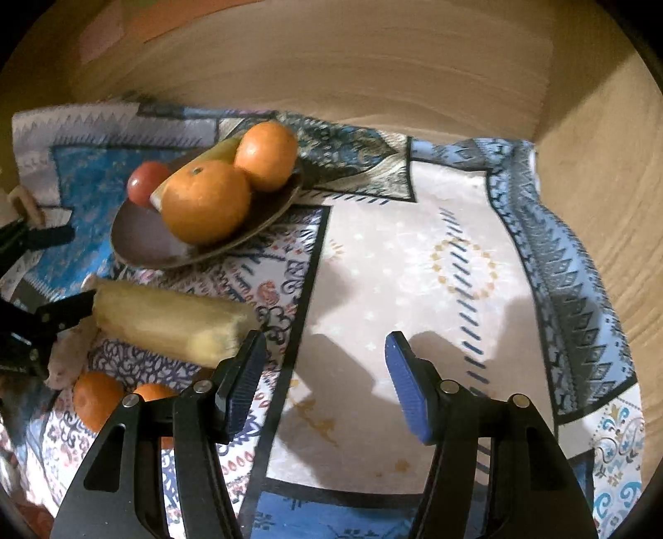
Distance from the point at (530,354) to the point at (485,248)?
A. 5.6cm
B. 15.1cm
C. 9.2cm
C. 9.2cm
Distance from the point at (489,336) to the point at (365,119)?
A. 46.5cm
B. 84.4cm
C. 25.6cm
C. 25.6cm
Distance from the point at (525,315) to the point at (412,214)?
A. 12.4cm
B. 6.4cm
A. 12.4cm
